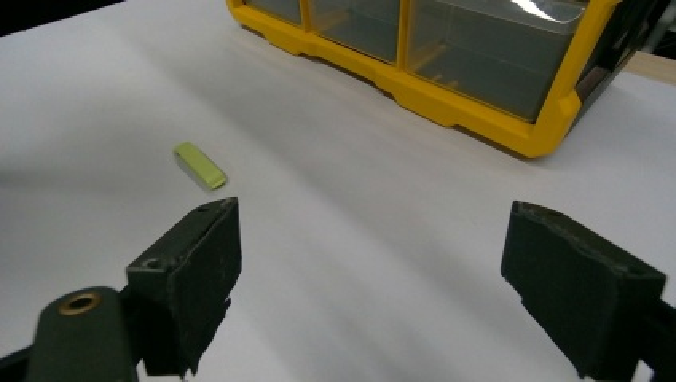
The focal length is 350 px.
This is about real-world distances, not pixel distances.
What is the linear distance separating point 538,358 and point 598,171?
0.490 ft

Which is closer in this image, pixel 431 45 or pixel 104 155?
pixel 431 45

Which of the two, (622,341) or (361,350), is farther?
(361,350)

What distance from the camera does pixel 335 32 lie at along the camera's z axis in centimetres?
33.3

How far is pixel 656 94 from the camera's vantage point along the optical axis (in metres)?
0.293

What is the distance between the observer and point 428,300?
19.1 cm

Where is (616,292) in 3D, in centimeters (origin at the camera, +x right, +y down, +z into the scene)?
(5.1, 1.9, 6.4)

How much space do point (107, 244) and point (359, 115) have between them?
21.4 centimetres

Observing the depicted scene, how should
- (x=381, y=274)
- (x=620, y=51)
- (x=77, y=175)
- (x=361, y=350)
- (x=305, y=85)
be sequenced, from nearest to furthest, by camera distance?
(x=361, y=350) → (x=381, y=274) → (x=620, y=51) → (x=77, y=175) → (x=305, y=85)

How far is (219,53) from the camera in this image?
0.397 meters

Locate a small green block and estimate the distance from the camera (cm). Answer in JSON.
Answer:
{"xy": [200, 166], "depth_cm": 26.2}

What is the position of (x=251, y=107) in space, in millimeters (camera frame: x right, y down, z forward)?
(-81, -78, 323)

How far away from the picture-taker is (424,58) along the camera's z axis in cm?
27.5

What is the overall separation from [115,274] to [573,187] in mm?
306

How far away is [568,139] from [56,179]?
40.6cm

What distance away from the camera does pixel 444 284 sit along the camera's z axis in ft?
0.645

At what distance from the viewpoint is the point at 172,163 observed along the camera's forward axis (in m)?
0.281

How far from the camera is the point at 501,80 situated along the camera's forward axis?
0.240 meters
